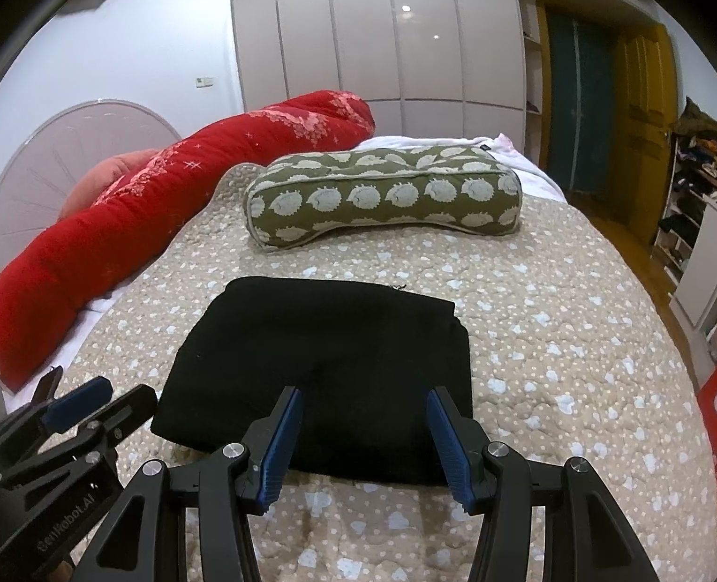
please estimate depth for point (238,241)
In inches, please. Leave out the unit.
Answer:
18.3
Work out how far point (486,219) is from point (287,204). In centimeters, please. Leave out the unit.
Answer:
26.4
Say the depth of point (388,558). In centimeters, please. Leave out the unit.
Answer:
10.7
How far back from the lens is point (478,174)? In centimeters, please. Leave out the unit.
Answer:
33.7
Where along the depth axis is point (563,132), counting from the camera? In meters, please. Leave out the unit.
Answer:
2.015
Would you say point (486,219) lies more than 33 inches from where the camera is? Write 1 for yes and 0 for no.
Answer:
0
